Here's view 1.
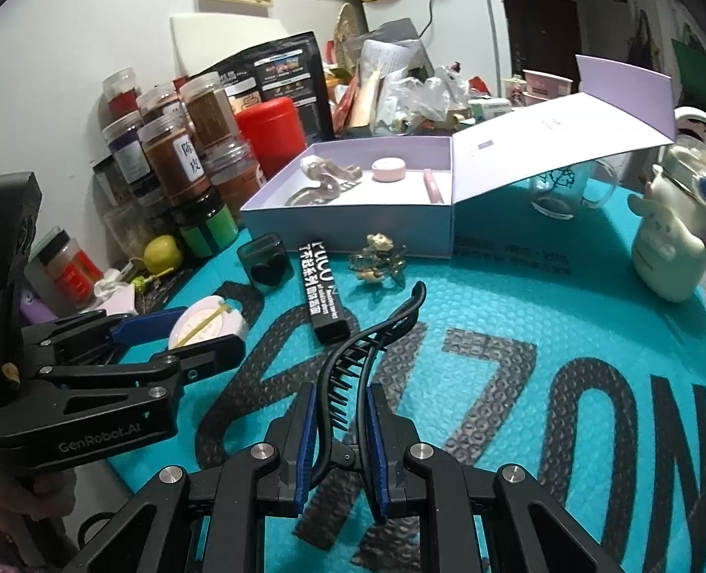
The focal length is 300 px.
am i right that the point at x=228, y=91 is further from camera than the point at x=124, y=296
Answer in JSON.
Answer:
{"estimate": true}
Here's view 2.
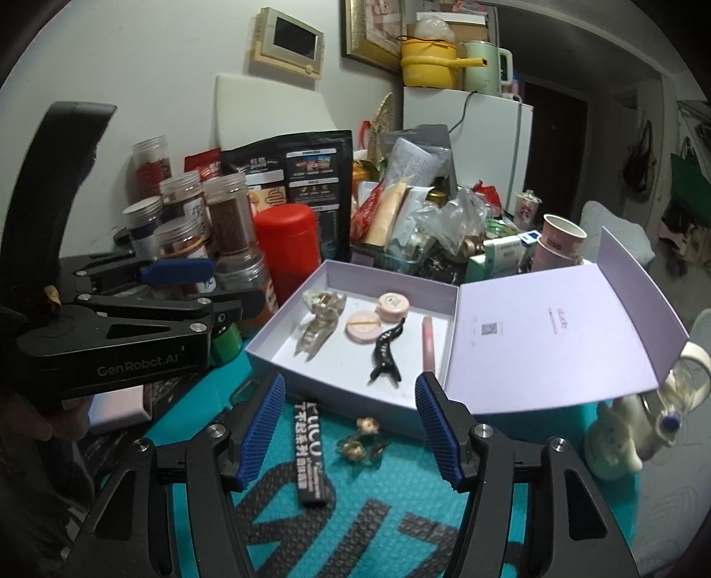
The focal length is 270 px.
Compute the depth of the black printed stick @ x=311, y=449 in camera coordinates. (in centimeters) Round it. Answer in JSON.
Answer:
{"estimate_cm": 24}
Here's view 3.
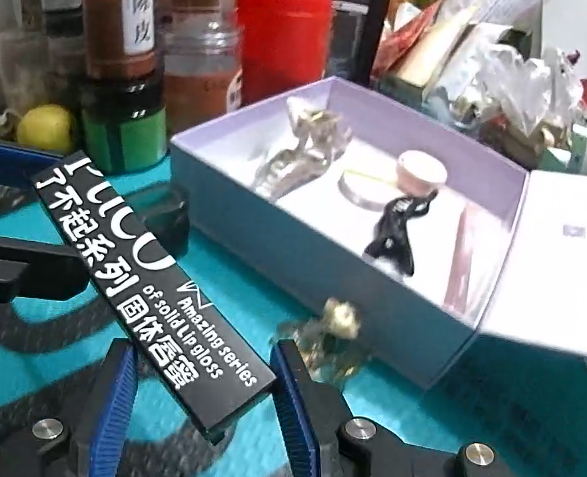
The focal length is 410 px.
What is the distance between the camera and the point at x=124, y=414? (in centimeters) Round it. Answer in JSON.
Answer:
{"estimate_cm": 9}
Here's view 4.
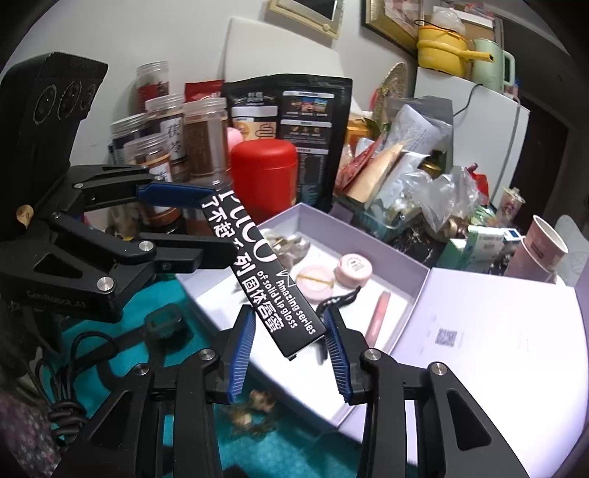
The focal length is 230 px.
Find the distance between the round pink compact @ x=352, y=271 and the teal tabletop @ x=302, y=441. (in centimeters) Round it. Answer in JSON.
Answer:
{"estimate_cm": 22}
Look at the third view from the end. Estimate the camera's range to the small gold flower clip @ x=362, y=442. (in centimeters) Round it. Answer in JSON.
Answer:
{"estimate_cm": 25}
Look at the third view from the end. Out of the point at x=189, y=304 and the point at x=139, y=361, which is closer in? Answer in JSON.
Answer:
{"estimate": "point at x=139, y=361"}
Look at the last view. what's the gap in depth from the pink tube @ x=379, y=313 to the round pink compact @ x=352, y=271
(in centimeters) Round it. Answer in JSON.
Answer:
{"estimate_cm": 4}
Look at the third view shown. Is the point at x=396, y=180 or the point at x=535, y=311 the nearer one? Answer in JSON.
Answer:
{"estimate": "point at x=535, y=311"}
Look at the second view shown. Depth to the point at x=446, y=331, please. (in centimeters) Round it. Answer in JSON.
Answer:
{"estimate_cm": 39}
